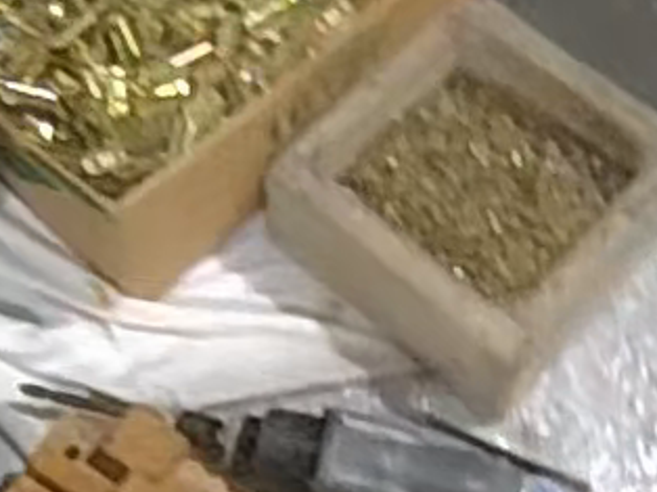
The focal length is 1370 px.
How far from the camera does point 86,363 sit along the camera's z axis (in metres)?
0.703

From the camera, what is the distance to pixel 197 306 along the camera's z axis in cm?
73.2

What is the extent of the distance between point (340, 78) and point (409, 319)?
13.1cm

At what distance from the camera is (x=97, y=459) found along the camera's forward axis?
628 millimetres

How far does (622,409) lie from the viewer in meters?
0.725

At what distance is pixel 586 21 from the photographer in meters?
1.898

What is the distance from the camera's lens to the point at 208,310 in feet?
2.397

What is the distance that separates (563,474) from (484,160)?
7.05 inches

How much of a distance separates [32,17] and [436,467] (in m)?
0.356

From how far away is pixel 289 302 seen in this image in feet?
2.415

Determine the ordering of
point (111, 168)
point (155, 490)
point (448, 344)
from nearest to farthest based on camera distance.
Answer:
point (155, 490)
point (448, 344)
point (111, 168)

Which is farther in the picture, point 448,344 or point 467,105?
point 467,105

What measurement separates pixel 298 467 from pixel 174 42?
0.884ft

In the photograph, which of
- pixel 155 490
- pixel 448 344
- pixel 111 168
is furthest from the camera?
pixel 111 168

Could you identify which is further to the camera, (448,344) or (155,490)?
(448,344)

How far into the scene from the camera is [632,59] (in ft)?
6.251

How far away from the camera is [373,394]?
0.728 metres

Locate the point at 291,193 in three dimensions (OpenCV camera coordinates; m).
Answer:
(-0.019, -0.027, 0.695)

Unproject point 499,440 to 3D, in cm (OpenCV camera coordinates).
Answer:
(8.8, 10.0, 72.0)

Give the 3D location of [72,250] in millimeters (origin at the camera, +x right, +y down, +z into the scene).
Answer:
(-140, 2, 742)

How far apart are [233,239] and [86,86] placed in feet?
0.413

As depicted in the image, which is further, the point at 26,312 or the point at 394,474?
the point at 26,312

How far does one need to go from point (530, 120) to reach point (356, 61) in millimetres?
112
